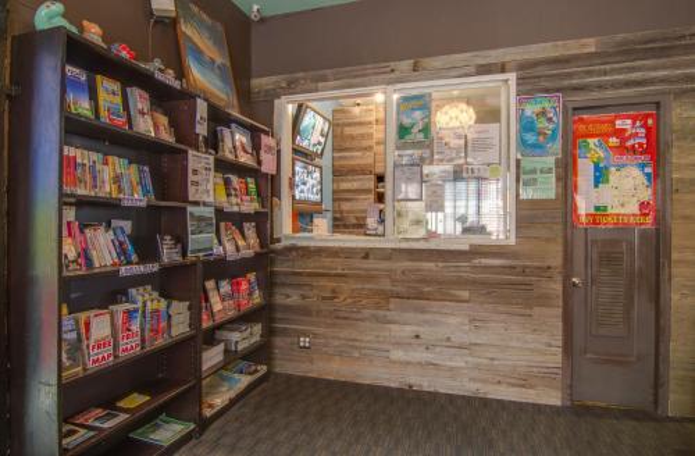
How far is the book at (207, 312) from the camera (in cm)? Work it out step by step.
Endpoints: (204, 292), (205, 327)
True size ≈ 25.3 cm
Apparent size = √((205 − 204)² + (327 − 292)²) = 35 px
Focal length ≈ 410 px
Depth = focal length × true size / apparent size = 410 × 25.3 / 35 = 296.4 cm
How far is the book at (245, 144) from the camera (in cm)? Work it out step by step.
Endpoints: (238, 125), (248, 163)
True size ≈ 34.0 cm
Apparent size = √((248 − 238)² + (163 − 125)²) = 39 px
Depth = focal length × true size / apparent size = 410 × 34.0 / 39 = 357.4 cm
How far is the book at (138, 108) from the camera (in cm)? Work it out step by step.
Endpoints: (137, 87), (142, 133)
True size ≈ 27.4 cm
Apparent size = √((142 − 137)² + (133 − 87)²) = 46 px
Depth = focal length × true size / apparent size = 410 × 27.4 / 46 = 244.2 cm
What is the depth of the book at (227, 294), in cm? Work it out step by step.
Endpoints: (224, 278), (229, 314)
True size ≈ 28.9 cm
Apparent size = √((229 − 224)² + (314 − 278)²) = 36 px
Depth = focal length × true size / apparent size = 410 × 28.9 / 36 = 329.1 cm
